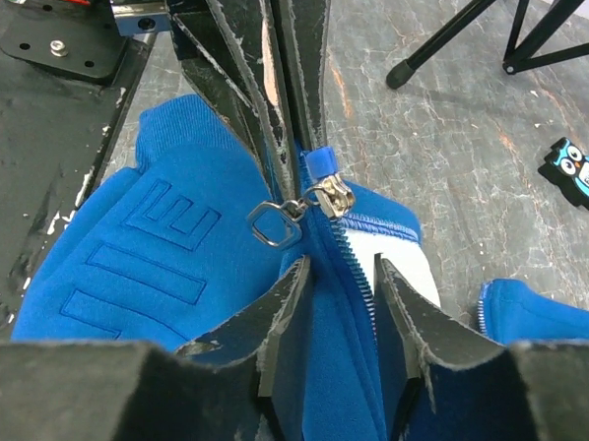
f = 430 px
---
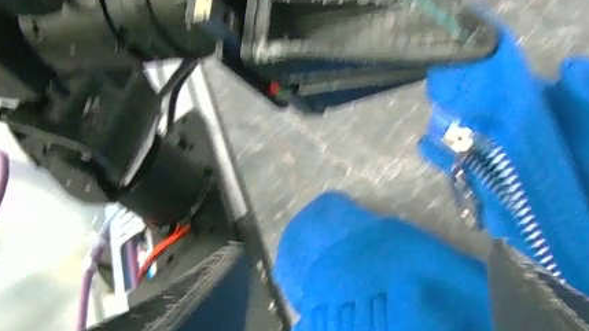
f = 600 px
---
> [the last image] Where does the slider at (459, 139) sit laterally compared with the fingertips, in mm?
right 31 mm
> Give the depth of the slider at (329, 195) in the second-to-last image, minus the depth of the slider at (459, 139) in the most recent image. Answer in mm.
-83 mm
